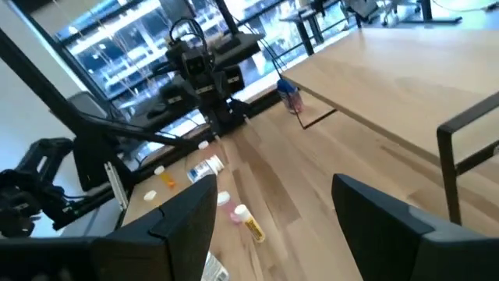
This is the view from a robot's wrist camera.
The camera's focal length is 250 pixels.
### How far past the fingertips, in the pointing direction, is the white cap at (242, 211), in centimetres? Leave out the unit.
20.8

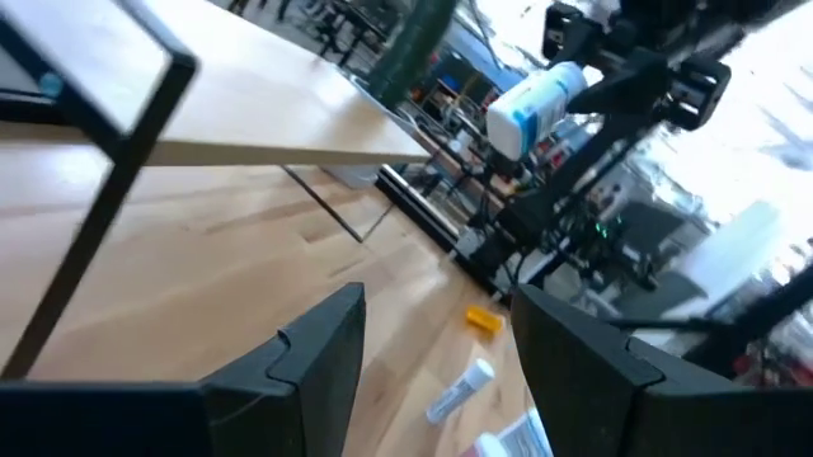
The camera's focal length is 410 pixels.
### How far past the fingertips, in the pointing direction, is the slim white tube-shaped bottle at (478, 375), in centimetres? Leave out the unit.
18.4

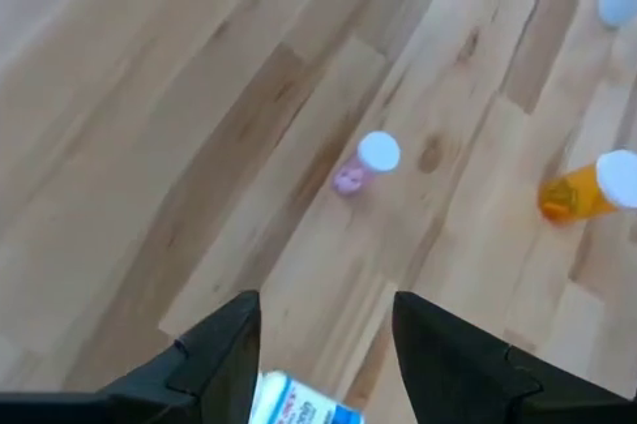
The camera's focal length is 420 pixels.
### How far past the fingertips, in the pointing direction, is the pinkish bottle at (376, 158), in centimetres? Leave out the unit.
16.7

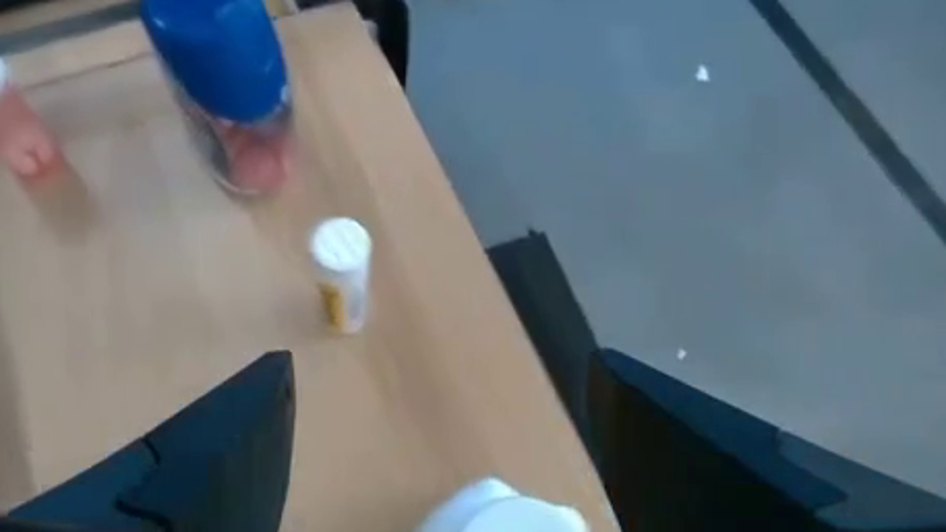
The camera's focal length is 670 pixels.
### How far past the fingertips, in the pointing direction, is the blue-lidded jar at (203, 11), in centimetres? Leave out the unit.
14.0

